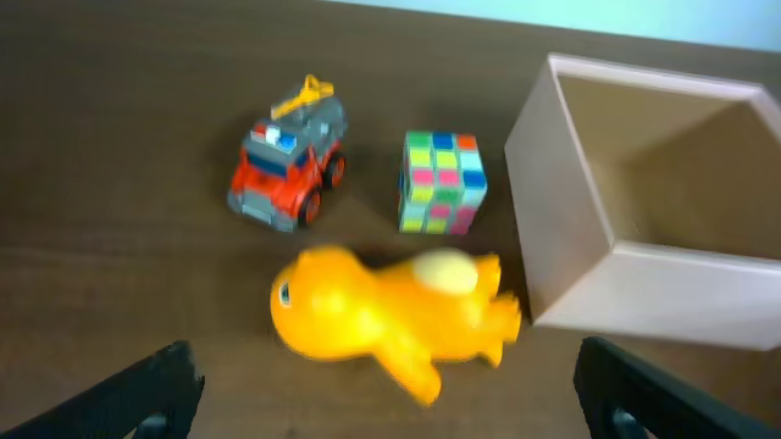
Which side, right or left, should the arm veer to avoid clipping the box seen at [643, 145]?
Left
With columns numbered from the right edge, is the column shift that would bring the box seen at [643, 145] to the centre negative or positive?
Positive
